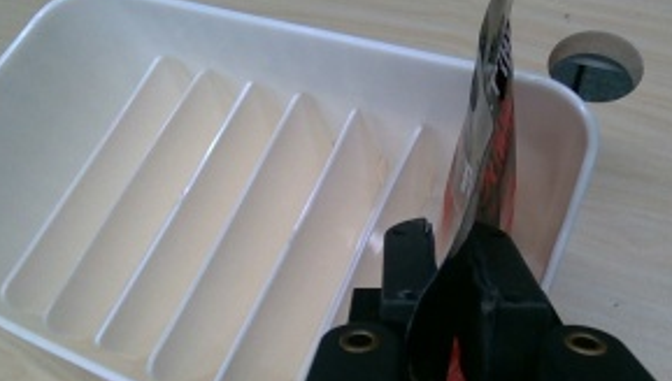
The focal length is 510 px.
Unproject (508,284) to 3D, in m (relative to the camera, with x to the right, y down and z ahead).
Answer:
(0.027, 0.015, 0.077)

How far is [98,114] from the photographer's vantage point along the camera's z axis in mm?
253

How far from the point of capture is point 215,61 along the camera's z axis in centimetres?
23.6

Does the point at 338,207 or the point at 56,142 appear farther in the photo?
the point at 56,142

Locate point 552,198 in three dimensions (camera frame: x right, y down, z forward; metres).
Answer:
(0.075, 0.003, 0.167)

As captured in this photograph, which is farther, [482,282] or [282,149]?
[282,149]

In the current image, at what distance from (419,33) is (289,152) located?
0.133 m

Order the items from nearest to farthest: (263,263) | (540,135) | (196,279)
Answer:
(540,135), (196,279), (263,263)

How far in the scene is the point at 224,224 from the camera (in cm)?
21.9

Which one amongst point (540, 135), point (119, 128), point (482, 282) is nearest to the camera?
point (482, 282)

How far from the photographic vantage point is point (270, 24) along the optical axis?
0.653ft

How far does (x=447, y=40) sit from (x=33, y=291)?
24.0 centimetres

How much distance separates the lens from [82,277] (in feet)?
0.676

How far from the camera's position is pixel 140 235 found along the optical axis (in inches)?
8.61

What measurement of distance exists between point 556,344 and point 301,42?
6.29 inches

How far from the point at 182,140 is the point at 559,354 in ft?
0.650

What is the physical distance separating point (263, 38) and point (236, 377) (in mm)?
128

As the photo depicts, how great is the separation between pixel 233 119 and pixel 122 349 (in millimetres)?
101

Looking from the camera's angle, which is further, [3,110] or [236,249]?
[3,110]

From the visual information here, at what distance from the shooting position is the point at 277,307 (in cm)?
18.6

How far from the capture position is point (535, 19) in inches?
11.29

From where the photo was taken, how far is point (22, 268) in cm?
21.3

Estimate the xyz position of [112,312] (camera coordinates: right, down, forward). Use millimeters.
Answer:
(-81, 45, 192)
